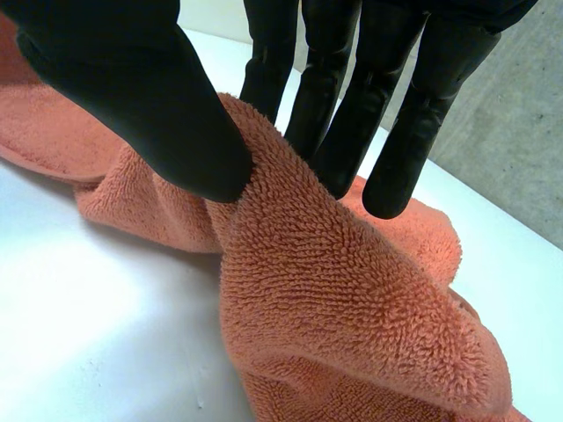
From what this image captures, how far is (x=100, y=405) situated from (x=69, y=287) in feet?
0.211

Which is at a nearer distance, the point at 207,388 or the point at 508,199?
the point at 207,388

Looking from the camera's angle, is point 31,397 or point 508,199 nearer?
point 31,397

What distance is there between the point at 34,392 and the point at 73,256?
7.2cm

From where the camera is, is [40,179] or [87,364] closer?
[87,364]

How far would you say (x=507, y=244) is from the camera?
51.1cm

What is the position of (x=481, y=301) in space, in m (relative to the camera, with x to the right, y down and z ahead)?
(0.242, 0.111, 0.409)

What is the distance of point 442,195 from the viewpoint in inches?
22.25

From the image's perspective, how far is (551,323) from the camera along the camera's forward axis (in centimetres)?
41.9

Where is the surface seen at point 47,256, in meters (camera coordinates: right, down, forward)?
(-0.126, 0.026, 0.188)

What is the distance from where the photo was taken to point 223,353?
181 mm

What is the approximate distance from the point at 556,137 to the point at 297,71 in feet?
1.777

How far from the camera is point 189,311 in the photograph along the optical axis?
0.192 meters

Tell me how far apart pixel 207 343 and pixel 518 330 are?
38.5 cm

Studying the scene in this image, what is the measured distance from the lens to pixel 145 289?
193mm

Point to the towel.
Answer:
(325, 289)

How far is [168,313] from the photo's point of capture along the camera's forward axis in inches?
7.36

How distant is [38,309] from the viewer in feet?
0.548
